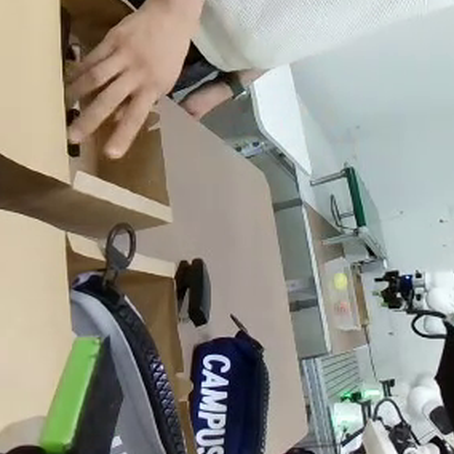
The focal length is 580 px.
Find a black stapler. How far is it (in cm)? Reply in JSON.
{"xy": [194, 290], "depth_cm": 74.8}
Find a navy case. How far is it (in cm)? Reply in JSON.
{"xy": [218, 395], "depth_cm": 73.2}
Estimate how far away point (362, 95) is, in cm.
370.0
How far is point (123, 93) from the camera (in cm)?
52.1
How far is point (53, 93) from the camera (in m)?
0.43
